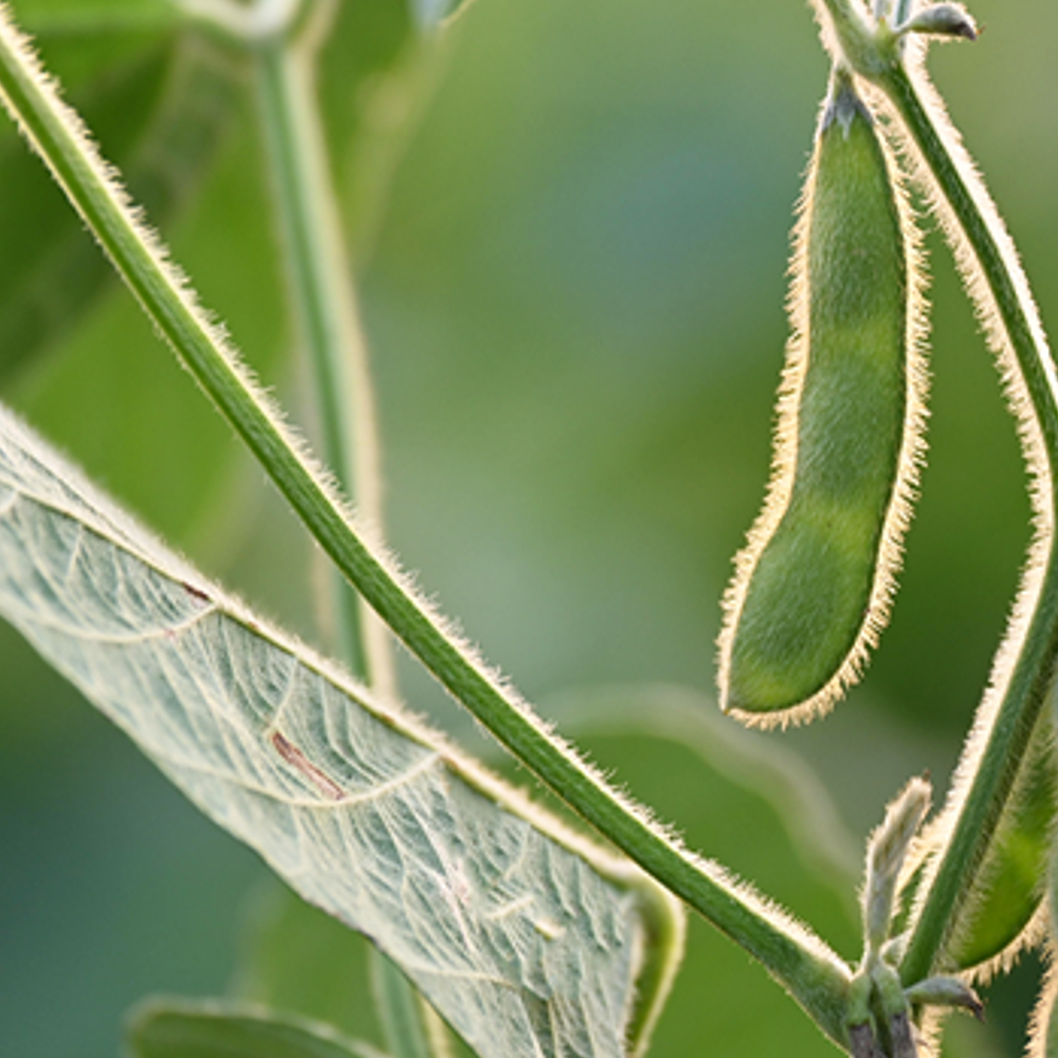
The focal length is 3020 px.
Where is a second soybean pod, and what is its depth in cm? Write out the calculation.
Pixel: (835, 435)
Edge pixels: (792, 719), (847, 77)
Size in the image = sqrt((847 - 792)^2 + (719 - 77)^2) = 644 px
Physical size: about 4.6 cm
Depth = focal length * physical size / size in the image = 3020 * 4.6 / 644 = 21.6 cm
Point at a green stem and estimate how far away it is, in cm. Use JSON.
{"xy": [331, 522], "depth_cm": 21.8}
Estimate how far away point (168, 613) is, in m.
0.204
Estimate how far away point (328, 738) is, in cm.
20.8
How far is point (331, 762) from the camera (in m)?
0.207
